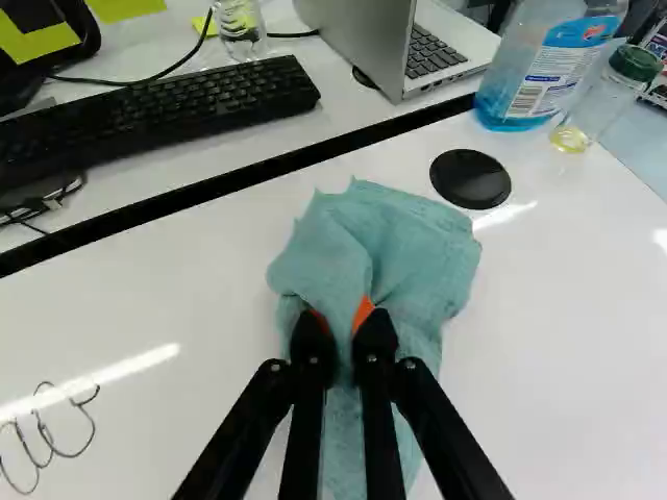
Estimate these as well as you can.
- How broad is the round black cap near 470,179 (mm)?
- A gripper closing on the round black cap near 470,179 needs an opening of about 91 millimetres.
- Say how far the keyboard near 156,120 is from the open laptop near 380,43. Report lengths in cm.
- The direct distance between the keyboard near 156,120 and the open laptop near 380,43 works out to 27.7 centimetres.
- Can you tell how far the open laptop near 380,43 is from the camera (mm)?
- Looking through the camera, the open laptop near 380,43 is about 295 millimetres away.
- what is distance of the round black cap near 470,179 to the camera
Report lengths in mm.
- The z-distance from the camera to the round black cap near 470,179 is 284 millimetres.
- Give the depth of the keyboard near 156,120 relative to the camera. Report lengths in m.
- In camera coordinates, the keyboard near 156,120 has a depth of 0.281 metres.
